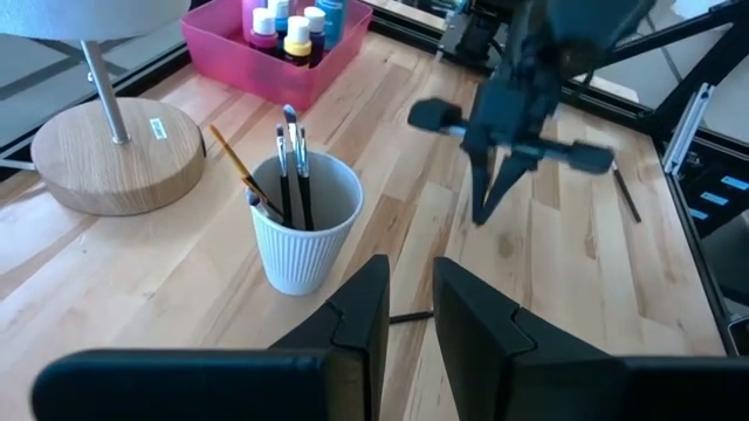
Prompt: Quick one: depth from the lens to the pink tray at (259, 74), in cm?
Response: 47.9

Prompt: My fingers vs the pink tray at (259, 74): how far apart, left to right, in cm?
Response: left 16.1

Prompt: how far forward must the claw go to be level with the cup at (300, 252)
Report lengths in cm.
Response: 14.6

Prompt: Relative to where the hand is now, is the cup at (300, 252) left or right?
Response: left

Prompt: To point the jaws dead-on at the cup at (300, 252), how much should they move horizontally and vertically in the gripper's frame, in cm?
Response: left 6.5 / down 6.1

